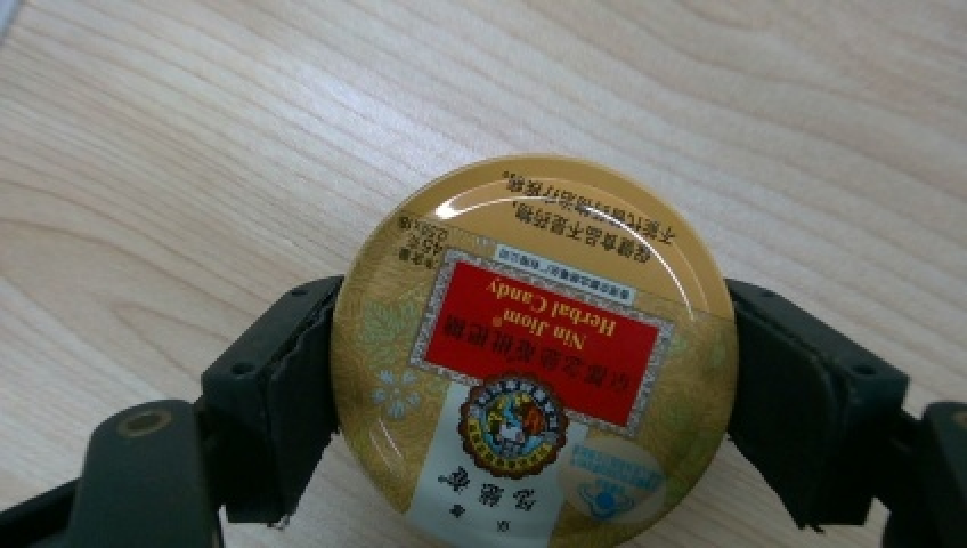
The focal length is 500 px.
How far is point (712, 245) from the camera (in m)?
0.11
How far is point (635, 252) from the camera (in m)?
0.08
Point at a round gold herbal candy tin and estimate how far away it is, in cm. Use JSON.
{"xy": [534, 359], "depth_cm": 7.7}
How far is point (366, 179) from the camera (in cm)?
11.1
